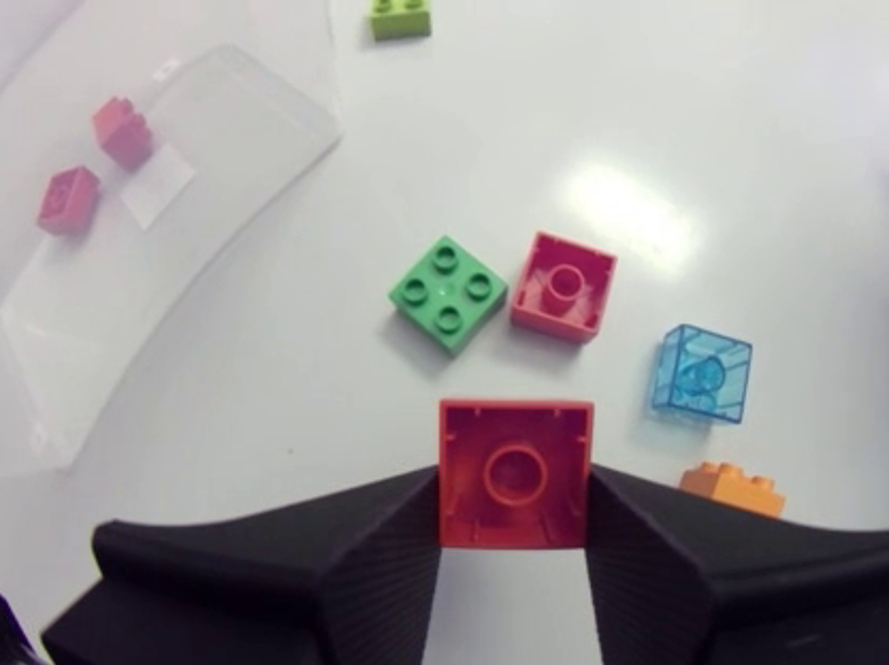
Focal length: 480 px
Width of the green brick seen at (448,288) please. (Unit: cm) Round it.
Just about 3 cm.
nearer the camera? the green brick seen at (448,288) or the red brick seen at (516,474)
Pretty sure it's the red brick.
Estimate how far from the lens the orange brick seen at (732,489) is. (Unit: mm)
It's roughly 151 mm from the lens.
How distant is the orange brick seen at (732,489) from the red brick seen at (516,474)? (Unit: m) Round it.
Best guess: 0.09 m.
